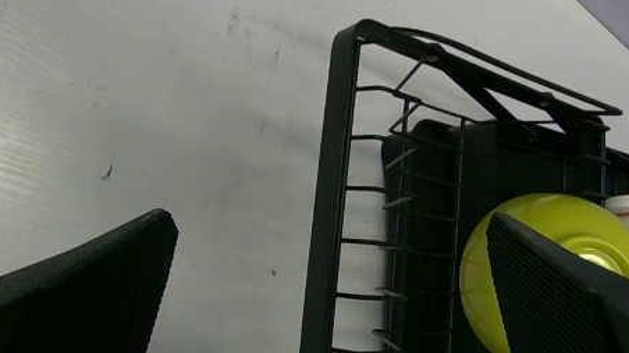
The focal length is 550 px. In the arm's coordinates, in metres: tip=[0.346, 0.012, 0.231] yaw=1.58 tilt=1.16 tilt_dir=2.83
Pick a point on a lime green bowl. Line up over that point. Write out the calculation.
Lime green bowl: pixel (572, 223)
Spot straight below the gripper: (120, 236)
Gap right in the image ≈ 0.178 m
Gap up in the image ≈ 0.009 m
Image right, in the arm's axes = (cos(yaw), sin(yaw)) = (cos(1.58), sin(1.58)) = (-0.009, 1.000)
Image up, in the arm's axes = (-sin(yaw), cos(yaw)) = (-1.000, -0.009)
Move = gap right × image right + gap up × image up = 0.178 × (-0.009, 1.000) + 0.009 × (-1.000, -0.009) = (-0.011, 0.178) m
Goal = tip + move = (0.346, 0.012) + (-0.011, 0.178) = (0.335, 0.190) m
Distance to move = √((-0.011)² + 0.178²) = 0.178 m
Lined up before moving (within 0.02 m)? 0.178 ≥ 0.02, so no
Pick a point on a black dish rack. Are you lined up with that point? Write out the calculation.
Black dish rack: pixel (425, 157)
Spot straight below the gripper: (120, 236)
Gap right in the image ≈ 0.213 m
Gap up in the image ≈ 0.068 m
Image right, in the arm's axes = (cos(yaw), sin(yaw)) = (cos(1.58), sin(1.58)) = (-0.009, 1.000)
Image up, in the arm's axes = (-sin(yaw), cos(yaw)) = (-1.000, -0.009)
Move = gap right × image right + gap up × image up = 0.213 × (-0.009, 1.000) + 0.068 × (-1.000, -0.009) = (-0.070, 0.212) m
Goal = tip + move = (0.346, 0.012) + (-0.070, 0.212) = (0.276, 0.224) m
Distance to move = √((-0.070)² + 0.212²) = 0.223 m
Lined up (within 0.02 m)? 0.223 ≥ 0.02, so no
